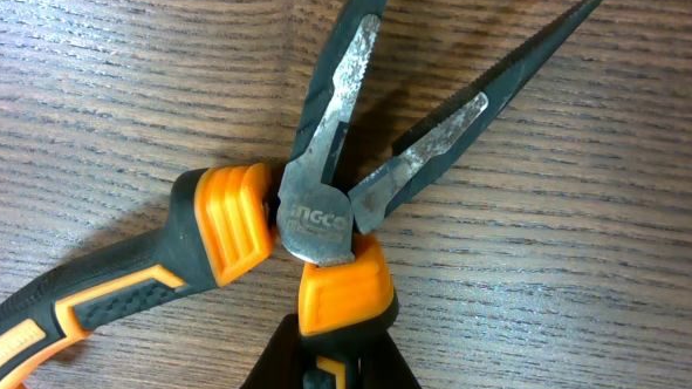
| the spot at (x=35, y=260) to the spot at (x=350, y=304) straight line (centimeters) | 8.1 |
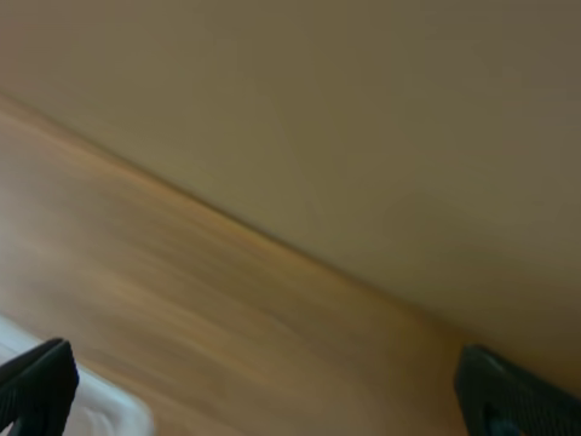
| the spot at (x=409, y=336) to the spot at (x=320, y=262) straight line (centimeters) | 16.0 |
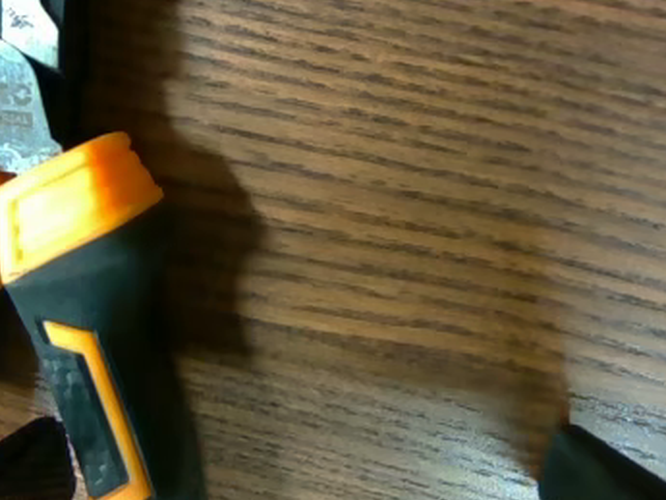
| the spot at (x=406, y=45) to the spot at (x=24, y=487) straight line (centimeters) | 7.6 |
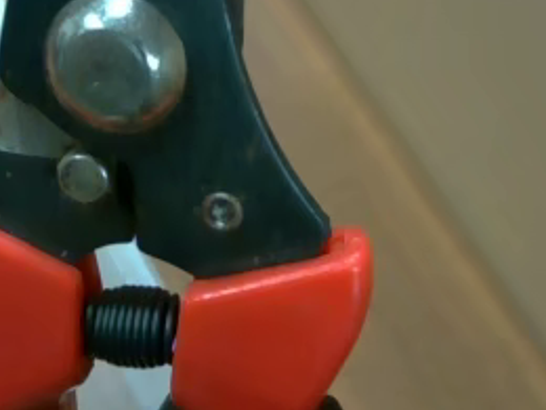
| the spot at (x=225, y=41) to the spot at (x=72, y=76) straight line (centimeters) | 1.7 |
